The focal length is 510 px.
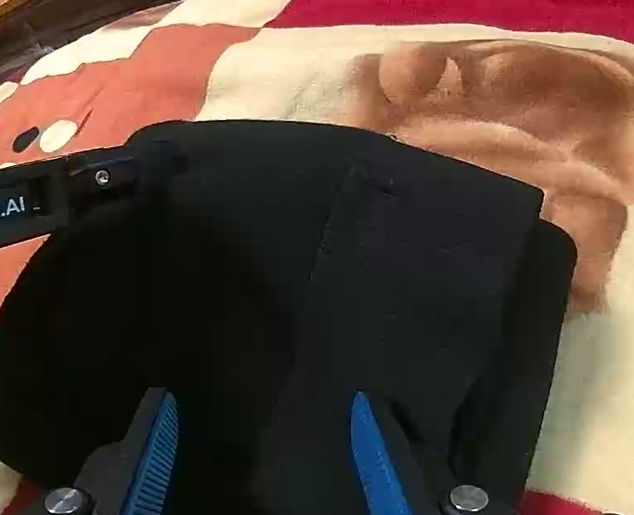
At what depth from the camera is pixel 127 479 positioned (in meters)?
0.077

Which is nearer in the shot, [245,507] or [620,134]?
[245,507]

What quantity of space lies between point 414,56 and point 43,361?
215mm

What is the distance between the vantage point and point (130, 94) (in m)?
0.300

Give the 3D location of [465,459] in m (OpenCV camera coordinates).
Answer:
(0.038, 0.050, 0.117)

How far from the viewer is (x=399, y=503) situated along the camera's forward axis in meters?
0.078

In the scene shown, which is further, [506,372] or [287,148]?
[287,148]

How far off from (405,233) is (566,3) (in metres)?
0.239

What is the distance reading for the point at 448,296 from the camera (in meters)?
0.122

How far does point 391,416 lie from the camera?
0.105 m

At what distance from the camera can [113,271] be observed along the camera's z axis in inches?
6.38

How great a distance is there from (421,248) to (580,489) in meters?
0.092

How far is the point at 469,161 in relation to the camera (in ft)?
0.682

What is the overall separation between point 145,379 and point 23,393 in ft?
0.182

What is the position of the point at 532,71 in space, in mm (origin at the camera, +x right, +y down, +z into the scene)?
(102, -86, 212)

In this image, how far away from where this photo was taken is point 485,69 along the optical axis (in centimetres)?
22.0

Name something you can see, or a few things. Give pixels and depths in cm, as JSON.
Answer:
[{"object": "pants", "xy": [253, 285], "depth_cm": 14.4}]

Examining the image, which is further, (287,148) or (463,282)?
(287,148)
